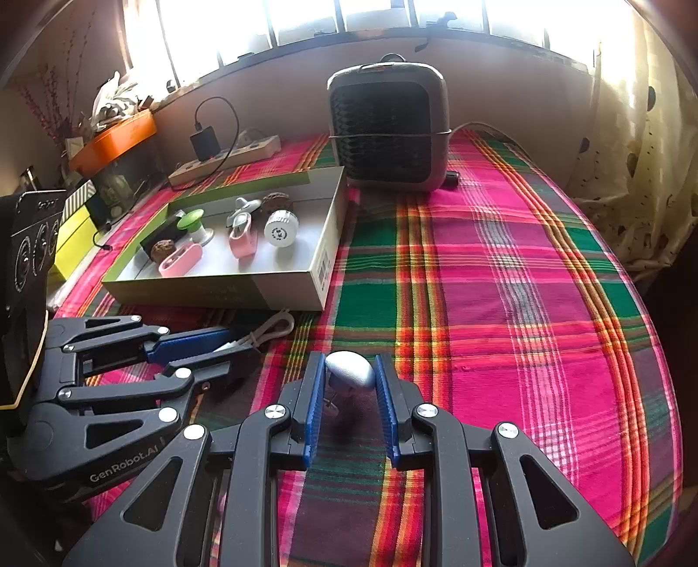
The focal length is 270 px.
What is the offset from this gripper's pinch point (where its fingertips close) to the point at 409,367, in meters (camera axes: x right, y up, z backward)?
(0.032, -0.003, -0.007)

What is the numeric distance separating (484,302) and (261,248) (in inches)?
7.18

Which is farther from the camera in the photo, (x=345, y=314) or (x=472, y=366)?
(x=345, y=314)

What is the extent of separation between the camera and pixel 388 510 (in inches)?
3.49

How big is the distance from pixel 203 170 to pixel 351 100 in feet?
1.27

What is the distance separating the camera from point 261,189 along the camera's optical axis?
264 mm

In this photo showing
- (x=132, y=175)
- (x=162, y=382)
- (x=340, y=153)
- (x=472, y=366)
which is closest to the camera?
(x=162, y=382)

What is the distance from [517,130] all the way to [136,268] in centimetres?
68.4

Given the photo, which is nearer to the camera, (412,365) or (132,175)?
(412,365)

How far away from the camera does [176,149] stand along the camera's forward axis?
1.715 feet

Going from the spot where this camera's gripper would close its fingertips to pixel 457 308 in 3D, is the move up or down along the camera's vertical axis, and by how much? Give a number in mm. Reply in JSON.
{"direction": "up", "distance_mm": 27}

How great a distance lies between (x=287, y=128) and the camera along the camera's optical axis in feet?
1.61

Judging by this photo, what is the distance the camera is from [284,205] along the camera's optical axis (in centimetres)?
23.9

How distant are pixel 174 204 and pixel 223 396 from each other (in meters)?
0.28

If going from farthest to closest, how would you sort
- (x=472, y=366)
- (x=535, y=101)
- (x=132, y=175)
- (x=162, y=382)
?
(x=132, y=175)
(x=535, y=101)
(x=472, y=366)
(x=162, y=382)

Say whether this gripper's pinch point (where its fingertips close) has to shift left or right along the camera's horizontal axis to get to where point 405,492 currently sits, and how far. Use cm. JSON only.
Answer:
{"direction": "right", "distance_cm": 2.5}

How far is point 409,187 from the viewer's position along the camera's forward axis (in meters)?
0.24

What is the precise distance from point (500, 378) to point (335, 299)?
0.11m

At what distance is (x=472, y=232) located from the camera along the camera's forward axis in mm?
204

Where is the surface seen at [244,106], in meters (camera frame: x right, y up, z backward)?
(-0.226, 0.408, -0.454)

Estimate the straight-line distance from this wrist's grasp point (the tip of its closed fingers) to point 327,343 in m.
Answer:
0.03

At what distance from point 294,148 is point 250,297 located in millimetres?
388

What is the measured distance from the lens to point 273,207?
0.778ft

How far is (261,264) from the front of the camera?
212 millimetres

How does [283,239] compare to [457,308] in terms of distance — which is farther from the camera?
[283,239]

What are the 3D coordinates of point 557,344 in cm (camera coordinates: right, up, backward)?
(12.8, -3.2, -12.4)

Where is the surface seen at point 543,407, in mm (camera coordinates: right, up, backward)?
(103, -60, -104)
